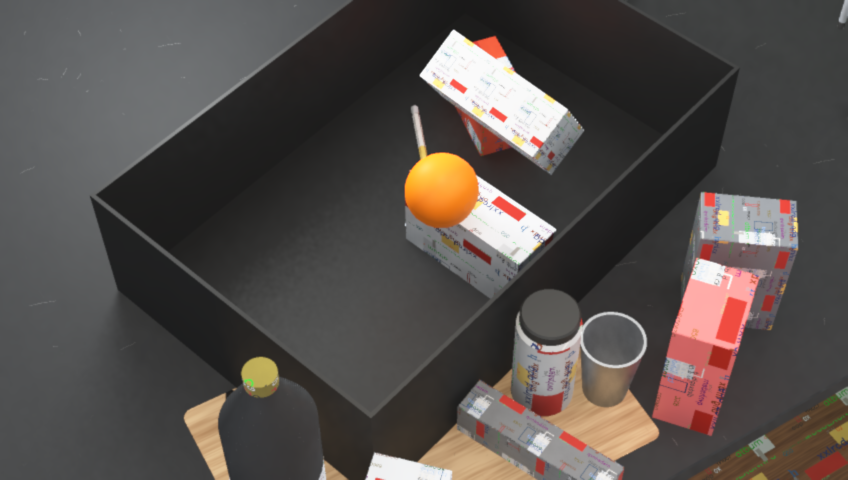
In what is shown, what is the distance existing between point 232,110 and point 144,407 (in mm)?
340

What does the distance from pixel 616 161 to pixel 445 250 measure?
262 mm

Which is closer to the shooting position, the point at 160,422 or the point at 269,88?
the point at 160,422

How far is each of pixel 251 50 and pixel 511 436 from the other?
67.3 cm

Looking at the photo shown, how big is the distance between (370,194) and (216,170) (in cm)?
18.7

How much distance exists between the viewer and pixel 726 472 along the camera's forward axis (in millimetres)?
2458

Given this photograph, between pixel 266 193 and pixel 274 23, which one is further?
pixel 274 23

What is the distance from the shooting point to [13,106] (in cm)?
181.6

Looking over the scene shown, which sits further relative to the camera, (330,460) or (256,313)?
(256,313)

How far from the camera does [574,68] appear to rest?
1.818 m

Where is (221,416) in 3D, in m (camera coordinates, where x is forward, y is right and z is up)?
(1.268, -0.177, -0.154)

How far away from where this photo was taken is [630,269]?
166.0cm

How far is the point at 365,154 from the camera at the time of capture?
1.761 meters

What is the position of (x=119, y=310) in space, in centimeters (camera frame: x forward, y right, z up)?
(162.8, -34.1, -7.9)

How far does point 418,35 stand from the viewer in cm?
184.5

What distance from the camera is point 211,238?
1684mm

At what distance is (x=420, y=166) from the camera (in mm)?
1531
